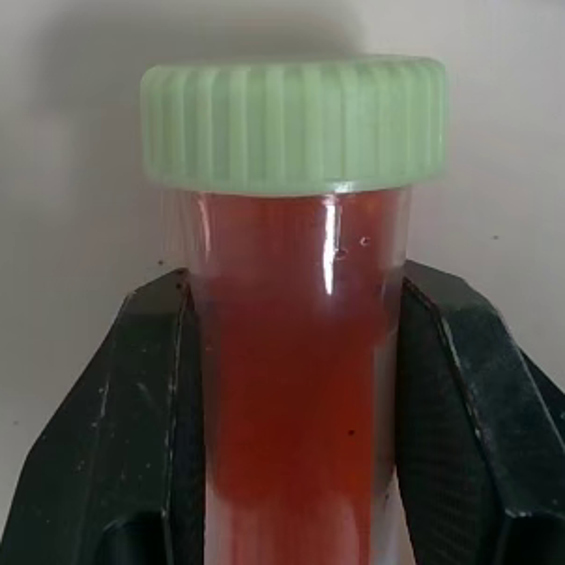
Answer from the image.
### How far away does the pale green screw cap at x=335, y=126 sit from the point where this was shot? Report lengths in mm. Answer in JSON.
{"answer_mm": 72}

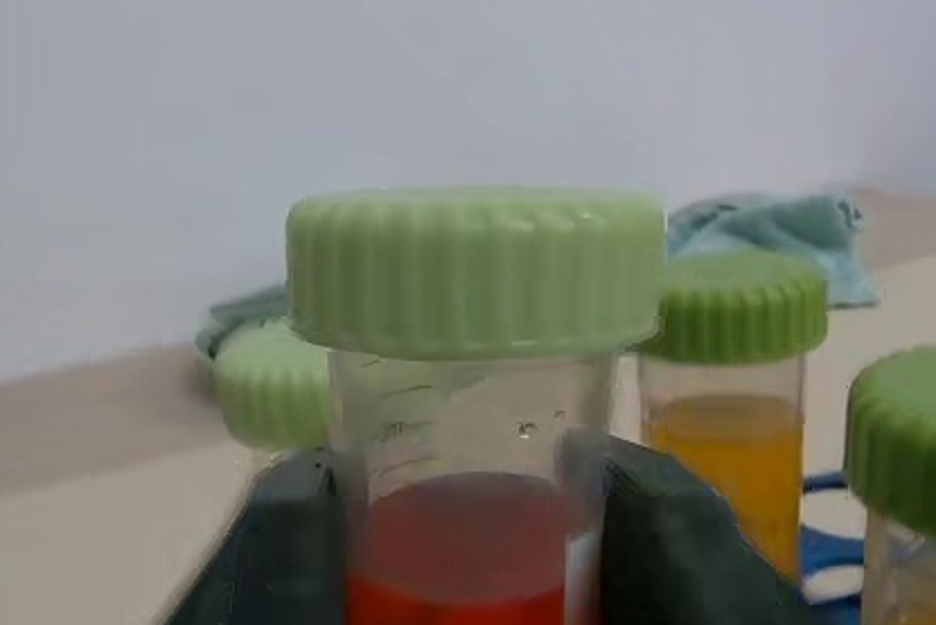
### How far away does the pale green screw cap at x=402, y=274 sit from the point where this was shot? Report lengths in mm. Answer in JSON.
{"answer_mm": 75}

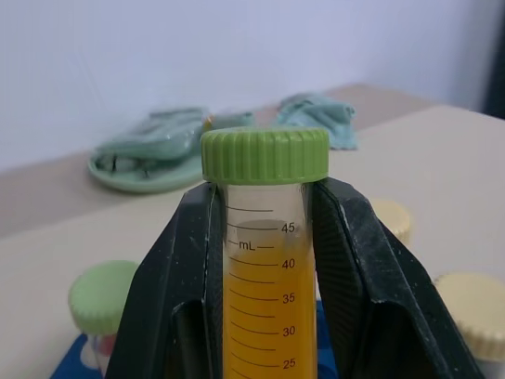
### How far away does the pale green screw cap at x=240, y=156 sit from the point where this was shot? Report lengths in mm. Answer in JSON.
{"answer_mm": 85}

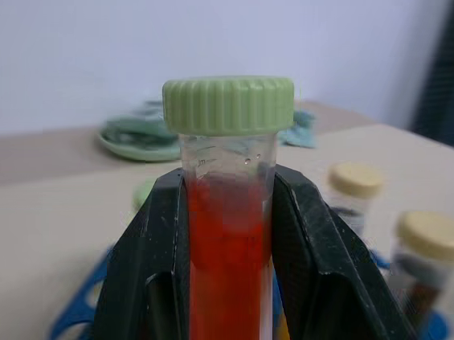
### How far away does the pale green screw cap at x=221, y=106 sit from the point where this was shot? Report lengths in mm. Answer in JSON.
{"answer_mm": 69}

